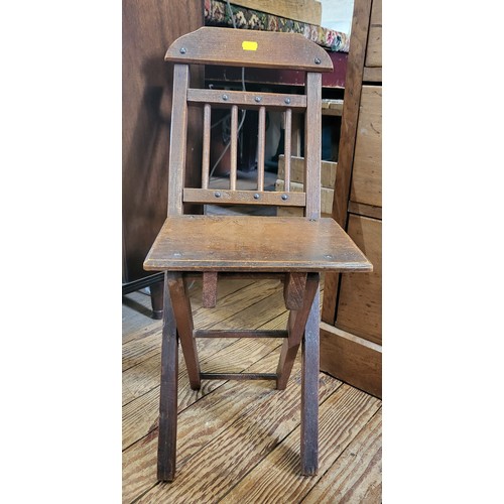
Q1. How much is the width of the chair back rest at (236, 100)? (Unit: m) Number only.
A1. 0.249

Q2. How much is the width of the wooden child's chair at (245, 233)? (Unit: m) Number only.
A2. 0.264

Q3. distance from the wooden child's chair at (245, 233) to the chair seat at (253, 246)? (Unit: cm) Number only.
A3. 5.7

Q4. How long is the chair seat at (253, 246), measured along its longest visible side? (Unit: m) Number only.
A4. 0.246

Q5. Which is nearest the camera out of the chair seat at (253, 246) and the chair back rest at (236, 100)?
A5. chair seat

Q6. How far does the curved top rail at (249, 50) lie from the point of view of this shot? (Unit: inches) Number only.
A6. 39.4

